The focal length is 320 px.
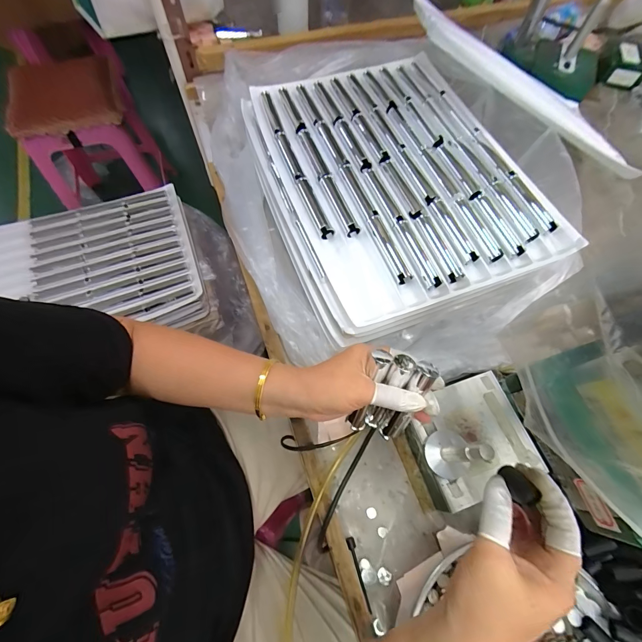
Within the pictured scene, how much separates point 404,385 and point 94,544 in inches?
9.97

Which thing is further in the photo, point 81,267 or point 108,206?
point 108,206

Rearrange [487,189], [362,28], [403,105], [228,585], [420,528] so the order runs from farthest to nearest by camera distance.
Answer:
[362,28]
[403,105]
[487,189]
[420,528]
[228,585]

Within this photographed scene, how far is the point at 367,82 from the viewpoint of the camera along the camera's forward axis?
0.53 meters

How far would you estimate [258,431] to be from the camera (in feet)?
1.58

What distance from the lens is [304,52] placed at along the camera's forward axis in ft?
1.90

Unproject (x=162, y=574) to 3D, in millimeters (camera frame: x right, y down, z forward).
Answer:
(-120, 192, 243)

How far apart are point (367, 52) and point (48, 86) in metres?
1.00

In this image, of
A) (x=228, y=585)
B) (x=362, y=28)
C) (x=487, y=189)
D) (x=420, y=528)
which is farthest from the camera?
(x=362, y=28)

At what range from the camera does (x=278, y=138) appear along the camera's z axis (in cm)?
46.1

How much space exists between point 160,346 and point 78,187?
57.10 inches

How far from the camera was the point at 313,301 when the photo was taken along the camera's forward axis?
0.46m

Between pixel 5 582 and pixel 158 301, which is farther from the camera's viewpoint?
pixel 158 301

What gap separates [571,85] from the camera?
2.255 ft

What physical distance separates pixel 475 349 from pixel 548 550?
0.22 metres

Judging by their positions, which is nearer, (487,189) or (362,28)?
(487,189)

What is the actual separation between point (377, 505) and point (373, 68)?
25.89 inches

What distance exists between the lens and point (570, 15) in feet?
2.38

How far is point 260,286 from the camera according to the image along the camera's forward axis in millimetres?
422

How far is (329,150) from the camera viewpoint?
458mm

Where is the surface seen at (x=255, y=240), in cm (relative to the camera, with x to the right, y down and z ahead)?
(-9.1, -11.1, 44.4)

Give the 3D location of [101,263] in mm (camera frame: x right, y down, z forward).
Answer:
(-436, -113, 637)

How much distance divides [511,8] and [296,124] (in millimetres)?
704
